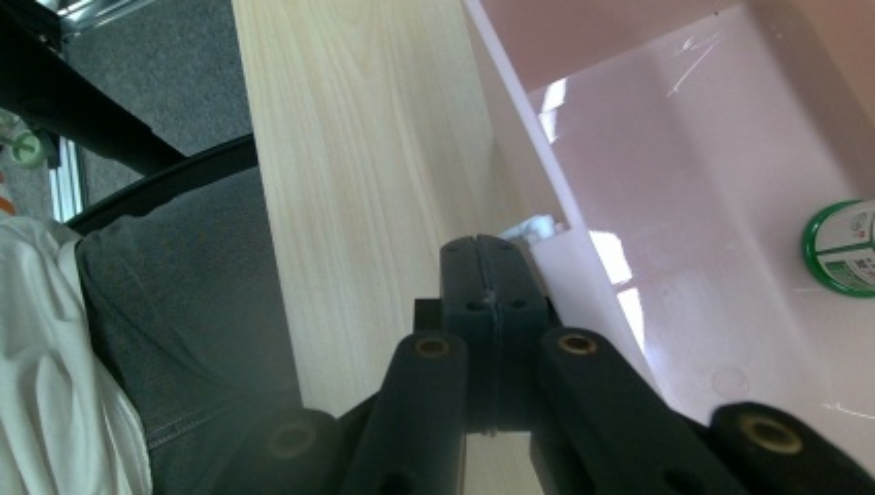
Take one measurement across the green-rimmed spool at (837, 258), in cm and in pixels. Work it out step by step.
Real span ≈ 3.6 cm
Edge pixels: (837, 203), (837, 291)
Span in the image = 291 - 203 = 88 px
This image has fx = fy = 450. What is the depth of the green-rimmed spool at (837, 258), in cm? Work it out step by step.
Depth = focal length · real span / span in the image = 450 · 3.6 / 88 = 18.4 cm
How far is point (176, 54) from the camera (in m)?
1.076
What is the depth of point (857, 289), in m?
0.174
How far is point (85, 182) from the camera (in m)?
1.079
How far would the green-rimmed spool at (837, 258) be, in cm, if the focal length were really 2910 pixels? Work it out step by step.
Depth = focal length · real span / span in the image = 2910 · 3.6 / 88 = 119.0 cm
